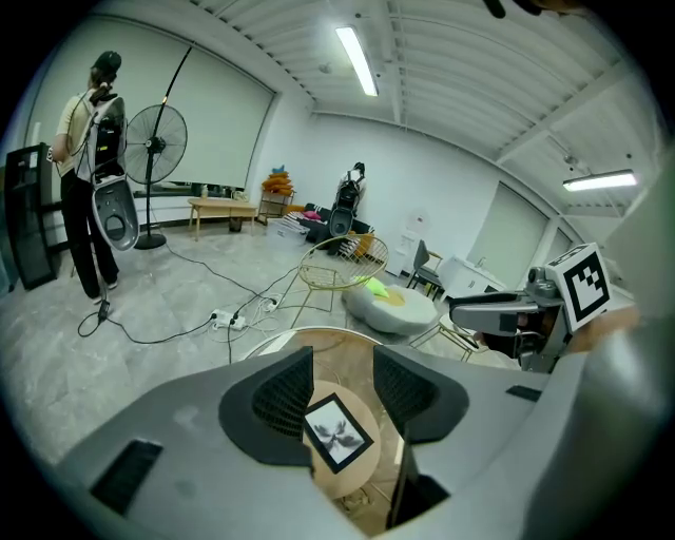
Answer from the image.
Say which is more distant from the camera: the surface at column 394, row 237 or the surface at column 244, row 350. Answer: The surface at column 394, row 237.
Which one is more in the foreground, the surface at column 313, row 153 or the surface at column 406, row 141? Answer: The surface at column 406, row 141.
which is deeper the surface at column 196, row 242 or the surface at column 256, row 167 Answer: The surface at column 256, row 167.
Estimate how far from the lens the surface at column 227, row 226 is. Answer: 220 cm.
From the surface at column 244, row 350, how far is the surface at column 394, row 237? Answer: 280 cm.
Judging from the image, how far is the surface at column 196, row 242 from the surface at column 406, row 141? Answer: 353 cm.
